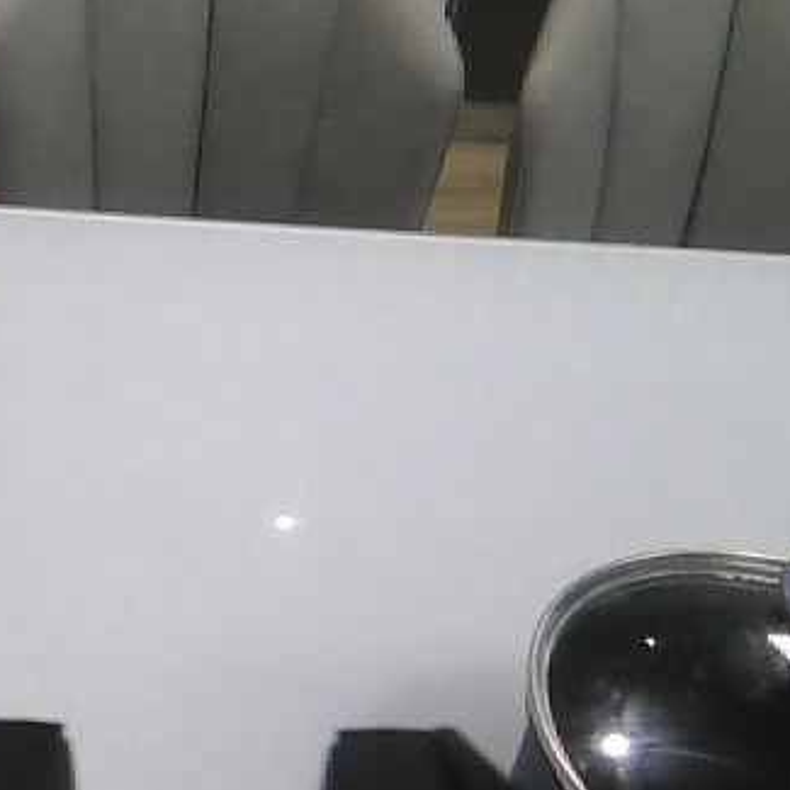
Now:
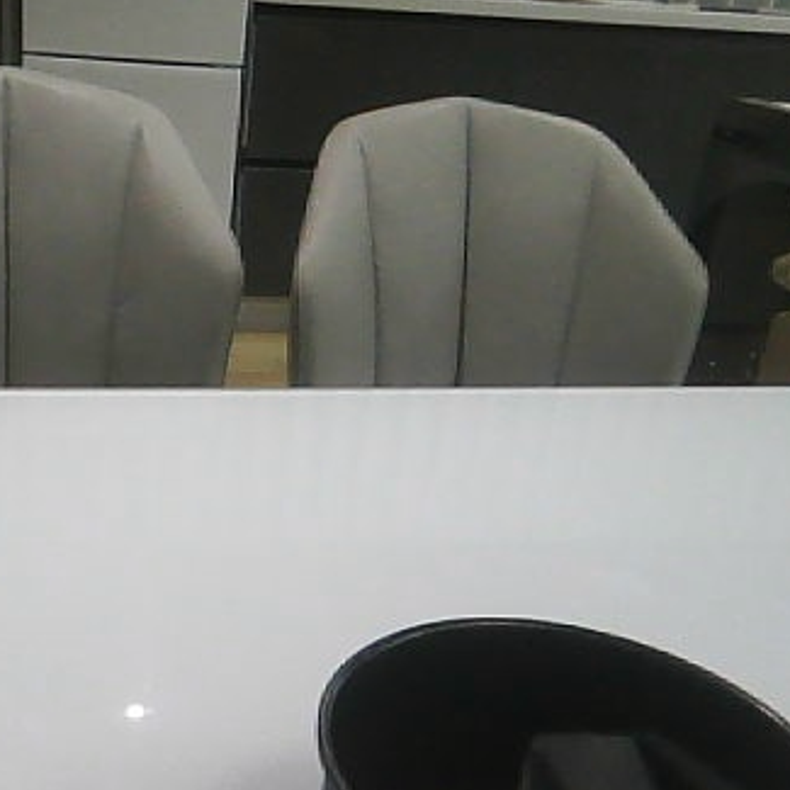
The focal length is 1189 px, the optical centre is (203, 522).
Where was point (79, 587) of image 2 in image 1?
[263, 458]
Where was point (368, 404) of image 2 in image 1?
[593, 260]
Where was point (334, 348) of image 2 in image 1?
[555, 180]
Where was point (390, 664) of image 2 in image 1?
[608, 610]
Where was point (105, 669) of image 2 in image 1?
[286, 556]
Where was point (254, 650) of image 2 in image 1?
[445, 548]
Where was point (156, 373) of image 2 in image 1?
[355, 195]
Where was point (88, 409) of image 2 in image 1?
[284, 248]
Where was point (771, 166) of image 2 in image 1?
out of view
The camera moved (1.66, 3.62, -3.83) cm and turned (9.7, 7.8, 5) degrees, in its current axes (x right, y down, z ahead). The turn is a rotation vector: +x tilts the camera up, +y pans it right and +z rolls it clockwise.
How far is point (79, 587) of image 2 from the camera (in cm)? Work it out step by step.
Match in image 1: (263, 458)
Lens distortion: small
Without the rotation = (263, 458) rotated by (-9.7, -7.8, -5) degrees = (104, 662)
Disparity in y = 662 - 587 = 75 px
Pixels from centre = 662 - 522 = 140 px
Depth = (focal length * move down - pixels from centre * move ahead) / disparity = (1189 * 3.62 - 140 * (-3.83)) / 75 = (4304.18 - (-536.2)) / 75 = 4840.38 / 75 = 64.5 cm
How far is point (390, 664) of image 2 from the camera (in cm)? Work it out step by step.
Match in image 1: (608, 610)
Lens distortion: small
Without the rotation = (608, 610) rotated by (-9.7, -7.8, -5) degrees = (456, 781)
Disparity in y = 781 - 664 = 117 px
Pixels from centre = 781 - 522 = 259 px
Depth = (focal length * move down - pixels from centre * move ahead) / disparity = (1189 * 3.62 - 259 * (-3.83)) / 117 = (4304.18 - (-991.97)) / 117 = 5296.15 / 117 = 45.3 cm
